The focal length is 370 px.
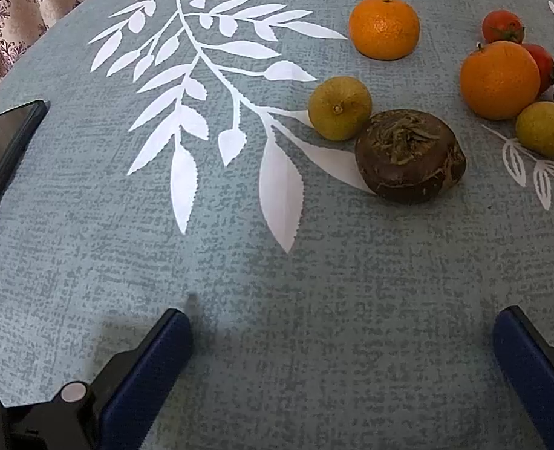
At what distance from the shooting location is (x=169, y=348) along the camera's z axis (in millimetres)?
99

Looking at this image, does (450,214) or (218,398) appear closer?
(218,398)

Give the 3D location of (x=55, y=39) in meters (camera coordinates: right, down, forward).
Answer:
(-0.222, -0.170, 0.278)

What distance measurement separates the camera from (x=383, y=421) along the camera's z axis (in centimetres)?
9.2

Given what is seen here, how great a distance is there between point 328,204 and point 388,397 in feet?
0.238

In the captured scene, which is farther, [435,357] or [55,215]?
[55,215]

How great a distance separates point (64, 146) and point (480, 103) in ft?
0.720

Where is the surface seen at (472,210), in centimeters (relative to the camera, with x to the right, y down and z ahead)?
(7.3, -0.5, 12.6)

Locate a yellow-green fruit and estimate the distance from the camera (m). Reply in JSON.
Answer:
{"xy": [340, 107], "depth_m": 0.141}

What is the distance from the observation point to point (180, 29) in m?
0.243

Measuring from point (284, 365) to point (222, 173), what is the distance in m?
0.083

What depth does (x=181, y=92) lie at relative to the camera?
0.636ft

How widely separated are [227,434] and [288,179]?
96mm

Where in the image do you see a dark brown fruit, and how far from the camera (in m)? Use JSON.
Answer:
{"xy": [409, 156], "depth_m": 0.120}

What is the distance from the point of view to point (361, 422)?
0.093m

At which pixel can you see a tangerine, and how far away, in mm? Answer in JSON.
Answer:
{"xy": [384, 22], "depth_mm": 167}

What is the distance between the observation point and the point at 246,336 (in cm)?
11.4

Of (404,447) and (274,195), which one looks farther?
(274,195)

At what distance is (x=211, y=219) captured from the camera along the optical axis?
142mm

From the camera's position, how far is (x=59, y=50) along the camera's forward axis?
0.262 metres
